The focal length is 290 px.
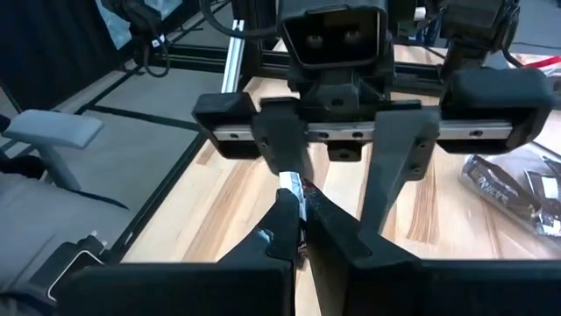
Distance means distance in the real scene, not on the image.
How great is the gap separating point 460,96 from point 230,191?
0.278 m

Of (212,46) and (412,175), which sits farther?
(212,46)

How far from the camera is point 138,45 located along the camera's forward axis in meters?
0.596

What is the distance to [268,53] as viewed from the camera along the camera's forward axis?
57.2cm

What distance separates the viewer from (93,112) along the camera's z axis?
206.4cm

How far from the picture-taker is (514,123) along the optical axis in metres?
0.141

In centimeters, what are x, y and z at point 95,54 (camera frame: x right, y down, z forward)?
(-145.8, -80.2, 225.0)

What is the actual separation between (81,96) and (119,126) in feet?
2.155

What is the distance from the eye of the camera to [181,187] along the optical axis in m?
0.371

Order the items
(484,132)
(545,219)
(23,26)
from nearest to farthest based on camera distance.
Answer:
(484,132) < (545,219) < (23,26)

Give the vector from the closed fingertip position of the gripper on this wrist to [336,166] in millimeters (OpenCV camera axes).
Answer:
(65, -5, 271)

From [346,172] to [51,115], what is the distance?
2.482 feet

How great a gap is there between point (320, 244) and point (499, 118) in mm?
125

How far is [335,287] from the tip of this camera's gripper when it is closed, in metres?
0.039

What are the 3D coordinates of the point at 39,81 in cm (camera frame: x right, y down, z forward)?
(-165.1, -51.4, 195.0)

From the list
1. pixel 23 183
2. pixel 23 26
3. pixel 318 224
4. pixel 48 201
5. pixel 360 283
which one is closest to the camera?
pixel 360 283

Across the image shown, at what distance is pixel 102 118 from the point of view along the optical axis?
6.587 feet

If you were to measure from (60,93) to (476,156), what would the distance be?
2596mm

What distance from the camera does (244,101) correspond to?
6.86 inches

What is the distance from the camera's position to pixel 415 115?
0.137 metres

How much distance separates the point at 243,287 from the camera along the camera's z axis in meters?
0.036

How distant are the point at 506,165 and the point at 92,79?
271.8 cm

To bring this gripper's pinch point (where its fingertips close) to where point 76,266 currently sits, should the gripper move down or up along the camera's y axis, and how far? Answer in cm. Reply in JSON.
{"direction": "down", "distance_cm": 8.0}

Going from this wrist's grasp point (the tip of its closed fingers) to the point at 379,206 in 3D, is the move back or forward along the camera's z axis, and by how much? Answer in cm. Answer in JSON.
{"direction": "forward", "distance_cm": 2.3}

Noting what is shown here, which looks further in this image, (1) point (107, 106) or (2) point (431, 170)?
(1) point (107, 106)

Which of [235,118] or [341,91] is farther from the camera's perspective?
[235,118]

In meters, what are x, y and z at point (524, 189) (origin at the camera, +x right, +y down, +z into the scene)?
(0.260, 0.035, 0.300)
